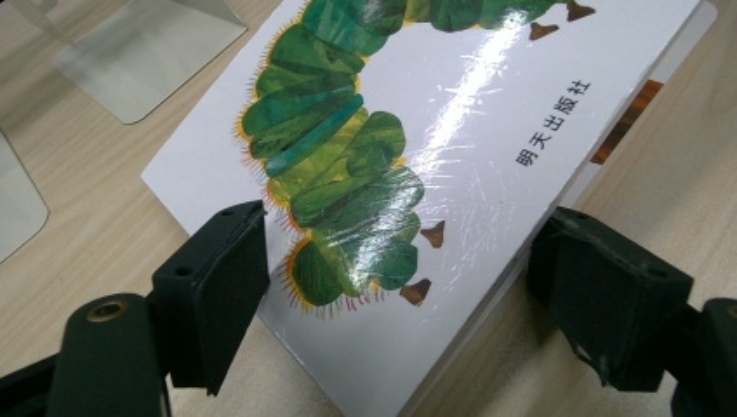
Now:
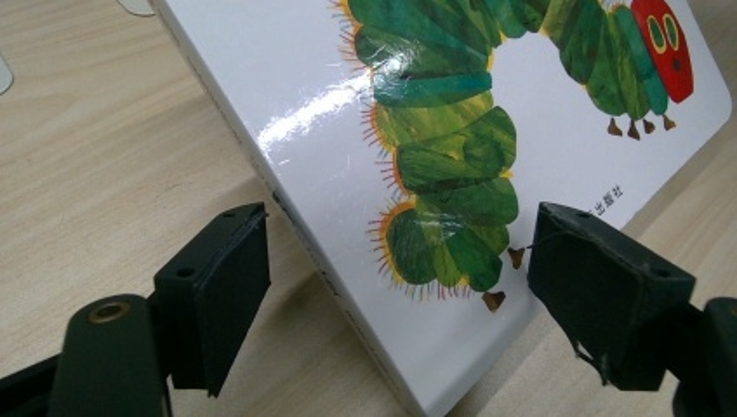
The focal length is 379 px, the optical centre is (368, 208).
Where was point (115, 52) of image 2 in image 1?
[116, 163]
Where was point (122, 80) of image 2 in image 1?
[122, 186]
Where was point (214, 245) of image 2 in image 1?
on the gripper
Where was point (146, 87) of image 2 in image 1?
[140, 186]
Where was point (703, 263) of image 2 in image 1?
out of view
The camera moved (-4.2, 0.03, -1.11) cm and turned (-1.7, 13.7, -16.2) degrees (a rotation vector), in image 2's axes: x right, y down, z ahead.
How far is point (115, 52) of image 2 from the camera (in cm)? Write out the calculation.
In image 1: (116, 163)
Lens distortion: small
With the camera's turn undone = (116, 163) rotated by (1.7, -13.7, 16.2) degrees = (-12, 41)
Shift in x = -12 − 115 = -127 px
Pixels from centre = -12 − 368 = -380 px
Depth = (focal length × move right − pixels from centre × move ahead) / shift = (379 × (-4.2) − (-380) × (-1.11)) / (-127) = (-1591.8 − 421.8) / (-127) = -2013.6 / (-127) = 15.9 cm
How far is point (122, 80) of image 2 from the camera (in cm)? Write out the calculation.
In image 1: (122, 186)
Lens distortion: small
With the camera's turn undone = (122, 186) rotated by (1.7, -13.7, 16.2) degrees = (-12, 71)
Shift in x = -12 − 122 = -134 px
Pixels from centre = -12 − 368 = -380 px
Depth = (focal length × move right − pixels from centre × move ahead) / shift = (379 × (-4.2) − (-380) × (-1.11)) / (-134) = (-1591.8 − 421.8) / (-134) = -2013.6 / (-134) = 15.0 cm
